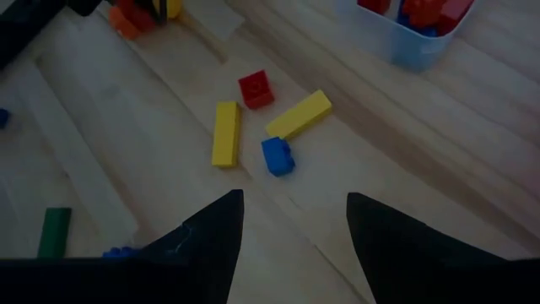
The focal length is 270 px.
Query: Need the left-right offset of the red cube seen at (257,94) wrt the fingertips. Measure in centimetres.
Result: left: 2.8 cm
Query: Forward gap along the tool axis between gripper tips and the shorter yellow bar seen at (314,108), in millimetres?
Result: approximately 190 mm
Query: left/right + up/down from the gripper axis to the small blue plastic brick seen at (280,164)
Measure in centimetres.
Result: left: 0.4 cm / down: 4.7 cm
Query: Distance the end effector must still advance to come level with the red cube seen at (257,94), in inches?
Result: approximately 8.3 in
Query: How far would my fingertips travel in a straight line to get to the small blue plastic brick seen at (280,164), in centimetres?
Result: approximately 15.4 cm
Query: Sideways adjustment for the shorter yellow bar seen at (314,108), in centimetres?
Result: right: 3.2 cm
